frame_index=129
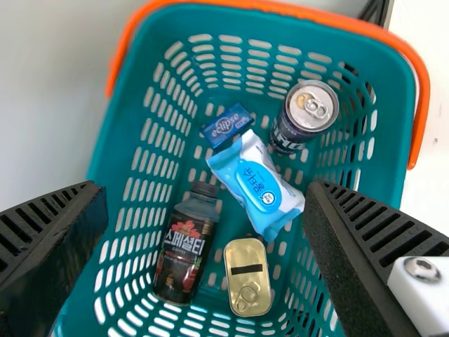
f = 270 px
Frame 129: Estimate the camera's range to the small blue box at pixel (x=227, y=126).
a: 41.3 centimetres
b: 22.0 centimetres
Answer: a
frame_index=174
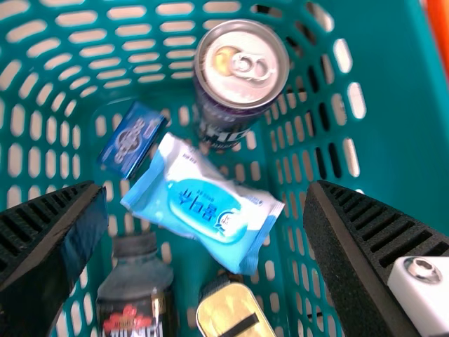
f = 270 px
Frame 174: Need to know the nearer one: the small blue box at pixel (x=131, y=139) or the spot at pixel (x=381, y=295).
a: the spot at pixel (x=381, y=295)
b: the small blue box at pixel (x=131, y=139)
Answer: a
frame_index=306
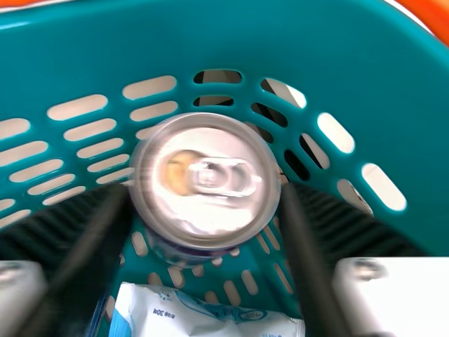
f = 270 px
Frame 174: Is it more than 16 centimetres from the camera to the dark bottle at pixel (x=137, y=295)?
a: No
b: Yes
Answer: b
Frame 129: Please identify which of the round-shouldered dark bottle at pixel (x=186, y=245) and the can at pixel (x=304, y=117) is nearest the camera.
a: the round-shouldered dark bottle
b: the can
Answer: b
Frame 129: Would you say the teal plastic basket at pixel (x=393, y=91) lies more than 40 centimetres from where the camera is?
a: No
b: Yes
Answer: a
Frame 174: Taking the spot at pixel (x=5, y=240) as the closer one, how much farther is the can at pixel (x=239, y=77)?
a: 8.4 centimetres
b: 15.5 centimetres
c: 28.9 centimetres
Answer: a
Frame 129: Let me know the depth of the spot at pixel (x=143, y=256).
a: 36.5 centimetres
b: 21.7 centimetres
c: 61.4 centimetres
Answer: a
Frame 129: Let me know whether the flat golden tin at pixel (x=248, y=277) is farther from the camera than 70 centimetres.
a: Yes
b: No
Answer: b
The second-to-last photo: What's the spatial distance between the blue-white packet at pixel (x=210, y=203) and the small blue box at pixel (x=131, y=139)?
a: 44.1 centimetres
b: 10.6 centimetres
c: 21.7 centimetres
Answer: b
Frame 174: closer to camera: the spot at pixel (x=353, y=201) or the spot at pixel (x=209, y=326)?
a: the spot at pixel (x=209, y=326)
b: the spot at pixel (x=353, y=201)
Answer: b
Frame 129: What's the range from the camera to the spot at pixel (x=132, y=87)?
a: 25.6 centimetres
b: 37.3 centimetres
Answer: a
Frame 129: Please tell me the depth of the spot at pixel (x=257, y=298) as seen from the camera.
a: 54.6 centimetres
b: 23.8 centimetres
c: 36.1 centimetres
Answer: c
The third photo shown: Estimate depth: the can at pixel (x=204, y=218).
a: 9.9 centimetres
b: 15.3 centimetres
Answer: a
